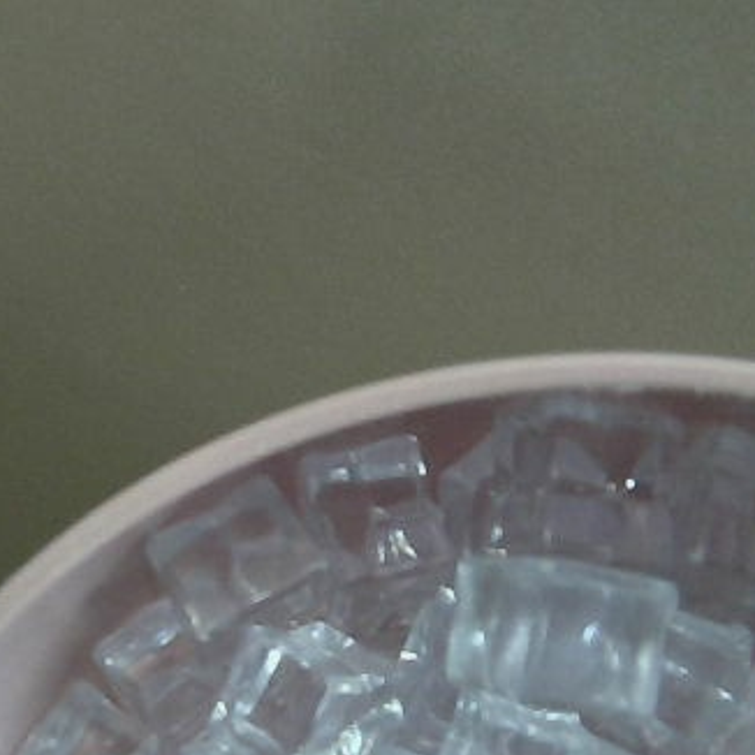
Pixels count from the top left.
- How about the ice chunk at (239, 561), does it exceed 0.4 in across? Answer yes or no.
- yes
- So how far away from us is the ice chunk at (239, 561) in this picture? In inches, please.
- About 6.9 in.
